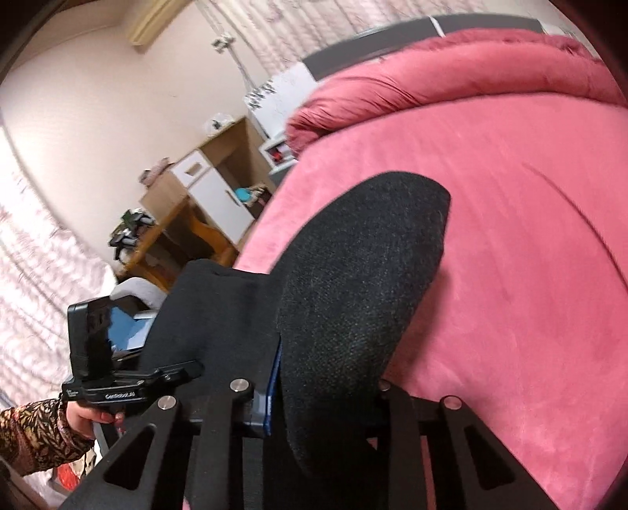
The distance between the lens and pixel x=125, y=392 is 151 mm.
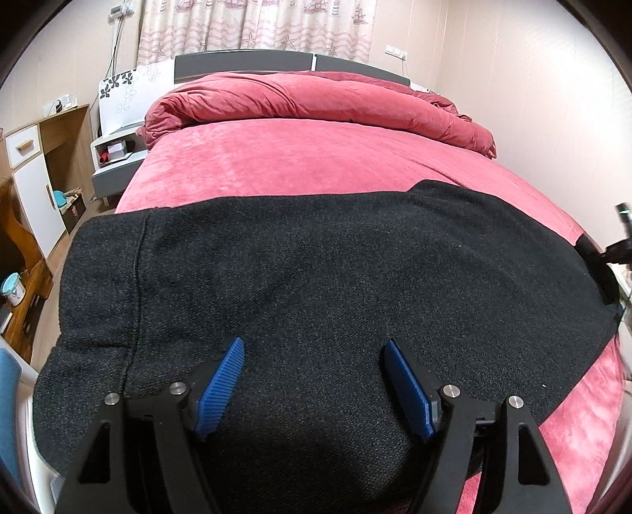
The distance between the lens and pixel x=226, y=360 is 86 mm.
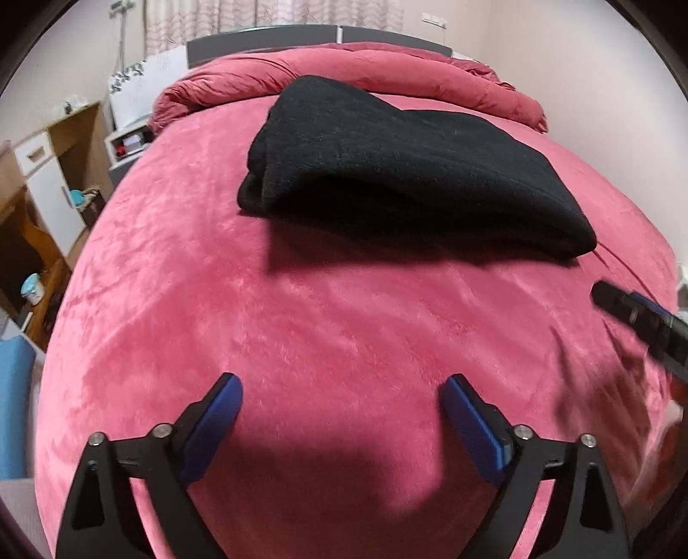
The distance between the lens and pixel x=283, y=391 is 115 mm.
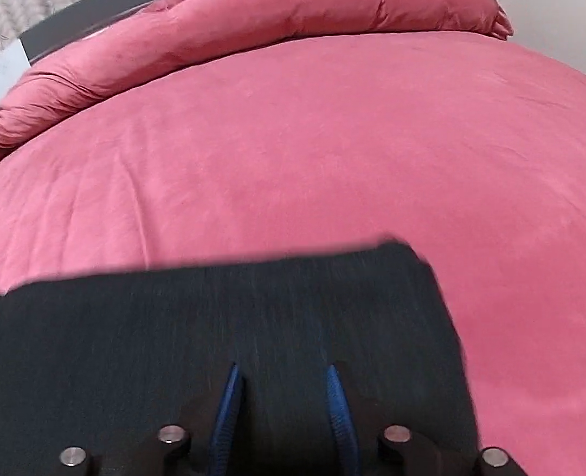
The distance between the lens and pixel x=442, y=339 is 129 mm.
